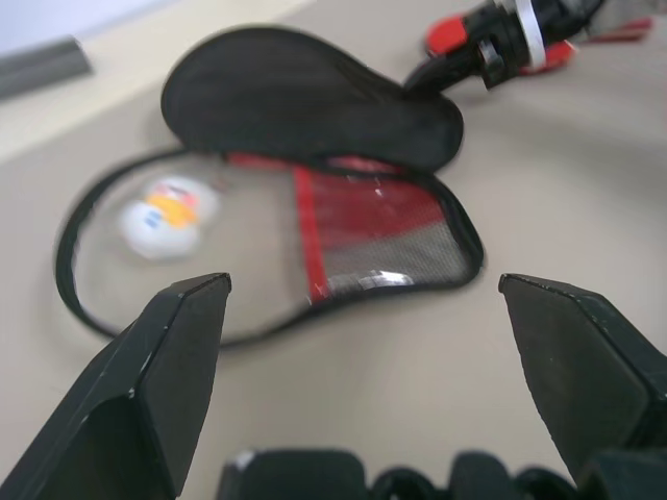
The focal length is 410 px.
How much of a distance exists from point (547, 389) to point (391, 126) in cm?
30.6

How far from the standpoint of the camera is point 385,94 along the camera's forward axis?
15.04 inches

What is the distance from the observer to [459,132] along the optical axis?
1.153 feet

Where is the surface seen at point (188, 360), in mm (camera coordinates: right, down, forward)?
(-26, 20, 75)

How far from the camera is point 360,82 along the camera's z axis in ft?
1.282

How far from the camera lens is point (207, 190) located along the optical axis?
0.983ft

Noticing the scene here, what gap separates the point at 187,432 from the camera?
7.3 centimetres

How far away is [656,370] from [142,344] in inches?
3.13

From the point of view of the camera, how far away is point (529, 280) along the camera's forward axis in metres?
0.093

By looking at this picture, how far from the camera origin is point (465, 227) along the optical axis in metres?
0.278

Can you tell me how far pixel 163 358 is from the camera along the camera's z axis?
0.065 meters

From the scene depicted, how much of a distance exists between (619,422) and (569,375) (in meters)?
0.012

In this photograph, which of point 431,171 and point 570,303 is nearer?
point 570,303

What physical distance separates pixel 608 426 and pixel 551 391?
0.049ft

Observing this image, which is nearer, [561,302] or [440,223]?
[561,302]

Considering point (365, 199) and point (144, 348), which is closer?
point (144, 348)

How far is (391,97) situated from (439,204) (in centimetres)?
14.3

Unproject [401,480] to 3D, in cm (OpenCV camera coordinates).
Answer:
(1.0, 3.4, 6.0)

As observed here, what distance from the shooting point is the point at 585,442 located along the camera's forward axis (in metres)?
0.070

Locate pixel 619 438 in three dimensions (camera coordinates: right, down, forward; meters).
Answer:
(0.045, 0.029, 0.063)
